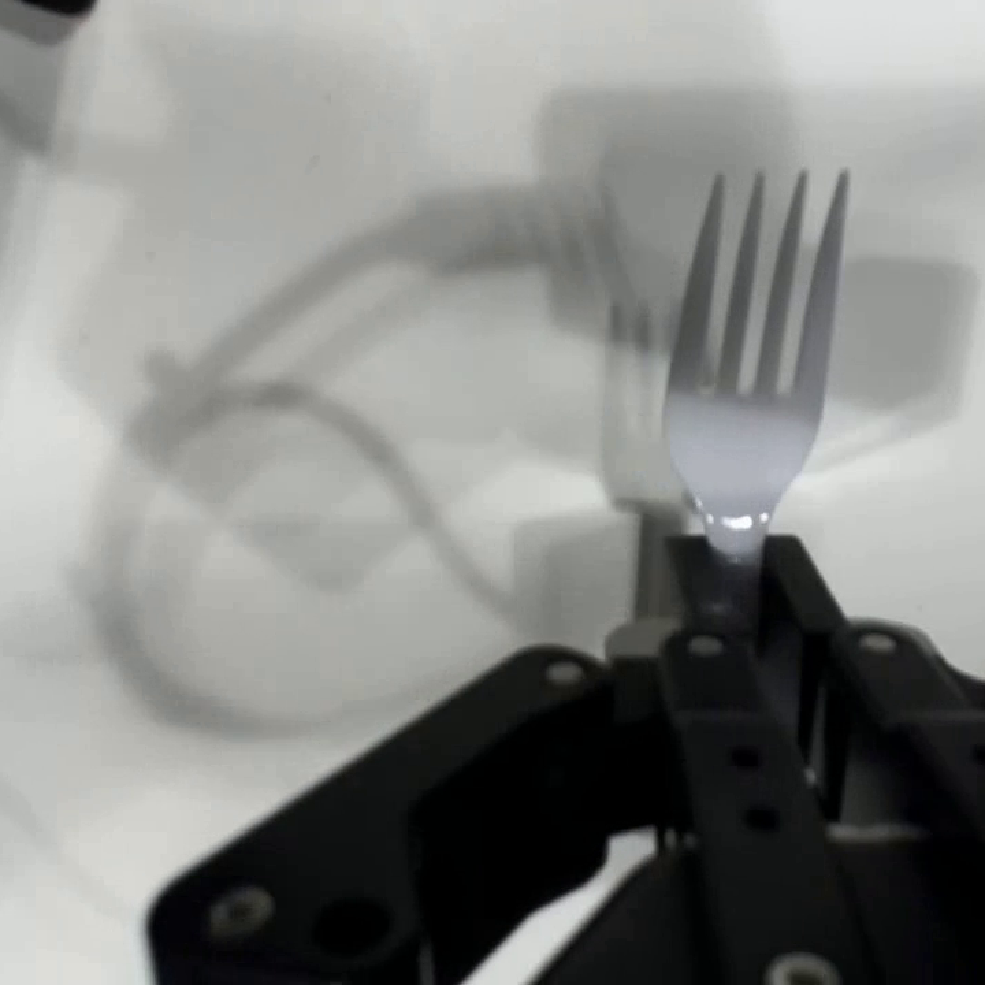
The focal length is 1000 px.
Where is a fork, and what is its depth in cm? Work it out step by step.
Location: (742, 412)
Edge pixels: (667, 381), (823, 403)
Size in pixels = sqrt((823 - 667)^2 + (403 - 381)^2) = 158 px
True size ≈ 2.8 cm
Depth = focal length * true size / size in pixels = 1000 * 2.8 / 158 = 17.7 cm
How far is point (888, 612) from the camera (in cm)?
21.5
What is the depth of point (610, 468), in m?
0.20
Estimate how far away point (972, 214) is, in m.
0.19
